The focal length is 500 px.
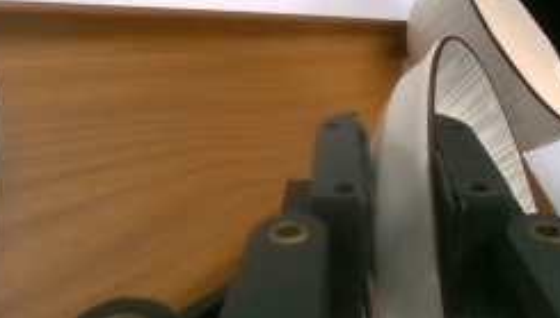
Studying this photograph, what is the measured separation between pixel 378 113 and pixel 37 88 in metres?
0.150

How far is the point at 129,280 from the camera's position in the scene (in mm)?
124

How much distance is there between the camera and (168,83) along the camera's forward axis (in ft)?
0.521

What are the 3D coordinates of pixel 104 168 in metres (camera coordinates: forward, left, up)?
(0.133, 0.044, -0.002)

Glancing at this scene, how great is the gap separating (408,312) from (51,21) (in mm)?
116

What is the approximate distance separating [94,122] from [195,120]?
3.2cm

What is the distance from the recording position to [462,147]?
87mm

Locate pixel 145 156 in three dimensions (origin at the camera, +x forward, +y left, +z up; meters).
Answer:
(0.142, 0.037, 0.001)

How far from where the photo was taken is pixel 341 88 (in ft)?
0.735

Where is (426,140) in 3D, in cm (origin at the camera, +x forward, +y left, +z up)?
(8.3, -2.5, 0.3)

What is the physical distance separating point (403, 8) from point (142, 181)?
0.837ft

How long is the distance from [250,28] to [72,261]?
0.365ft

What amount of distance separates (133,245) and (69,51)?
0.056 metres

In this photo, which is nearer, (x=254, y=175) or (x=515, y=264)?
(x=515, y=264)

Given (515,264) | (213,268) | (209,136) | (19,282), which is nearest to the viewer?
(515,264)

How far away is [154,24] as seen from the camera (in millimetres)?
159

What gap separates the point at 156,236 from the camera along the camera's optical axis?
0.134 meters

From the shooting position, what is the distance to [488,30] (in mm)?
203

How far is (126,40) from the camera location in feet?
0.507

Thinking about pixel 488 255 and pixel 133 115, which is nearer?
pixel 488 255

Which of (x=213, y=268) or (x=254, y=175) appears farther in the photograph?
(x=254, y=175)

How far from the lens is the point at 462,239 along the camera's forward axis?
71 mm

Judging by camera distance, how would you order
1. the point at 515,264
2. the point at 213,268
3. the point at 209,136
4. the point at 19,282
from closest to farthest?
the point at 515,264, the point at 19,282, the point at 213,268, the point at 209,136
